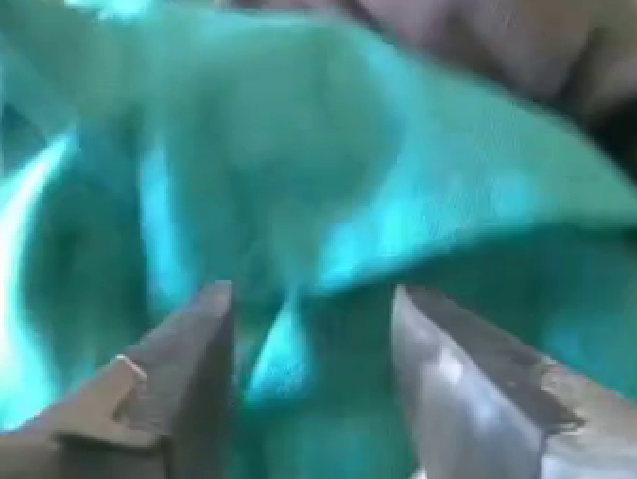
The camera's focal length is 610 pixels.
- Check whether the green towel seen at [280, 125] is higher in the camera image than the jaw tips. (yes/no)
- Yes
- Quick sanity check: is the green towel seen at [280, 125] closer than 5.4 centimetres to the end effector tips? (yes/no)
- Yes
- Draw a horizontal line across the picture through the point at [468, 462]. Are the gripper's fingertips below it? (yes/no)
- No
